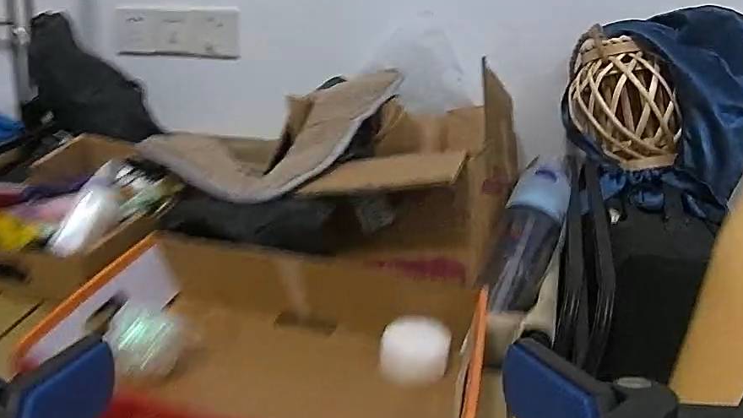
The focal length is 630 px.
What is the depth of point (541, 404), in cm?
11.8
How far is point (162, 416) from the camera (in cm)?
38.1
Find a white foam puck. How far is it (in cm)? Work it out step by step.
Location: (414, 344)
Edge pixels: (380, 350), (448, 350)
Size in the image = 448 − 380 = 68 px
True size ≈ 5.8 cm
Depth = focal length × true size ÷ size in the image = 630 × 5.8 ÷ 68 = 53.7 cm
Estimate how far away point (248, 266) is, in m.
0.592
